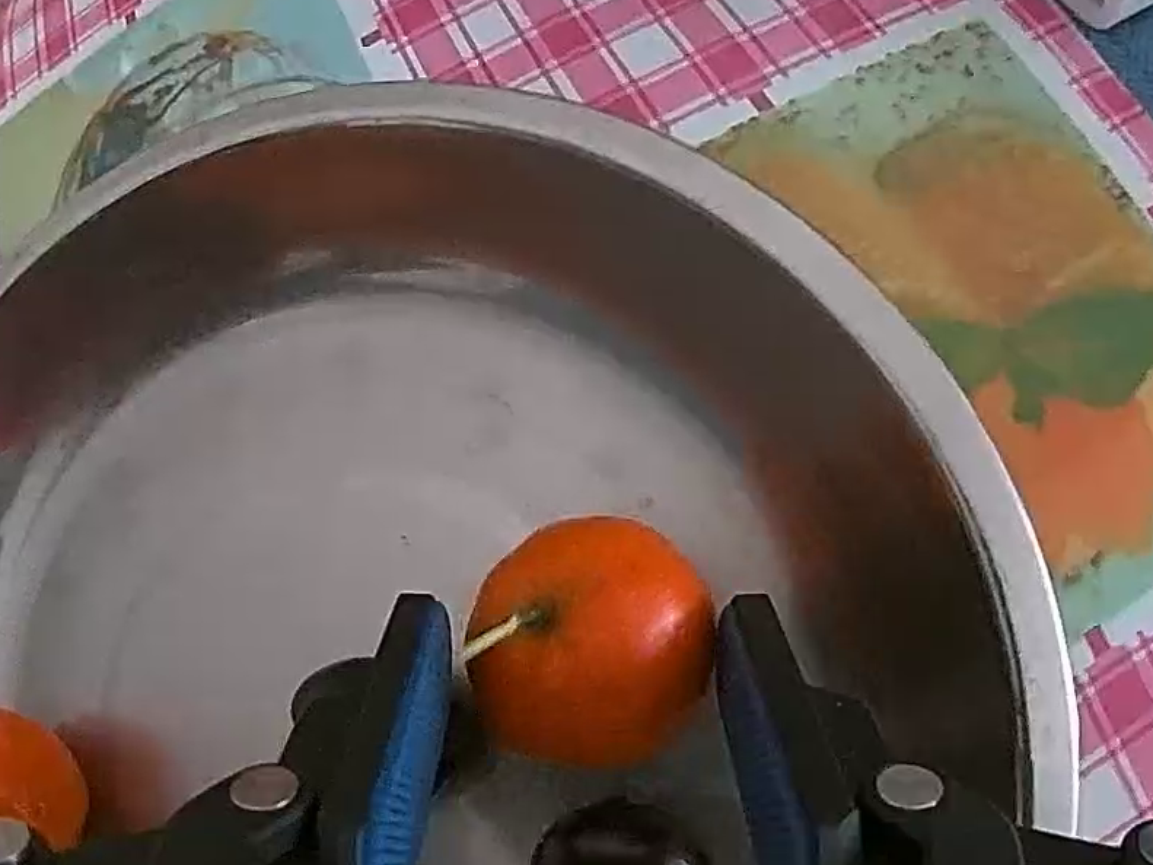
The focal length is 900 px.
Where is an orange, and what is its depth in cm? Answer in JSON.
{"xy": [599, 668], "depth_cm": 10.4}
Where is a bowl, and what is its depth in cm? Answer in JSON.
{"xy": [341, 340], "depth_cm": 16.4}
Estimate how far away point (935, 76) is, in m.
0.161
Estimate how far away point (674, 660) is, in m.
0.107
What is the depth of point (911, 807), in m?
0.072
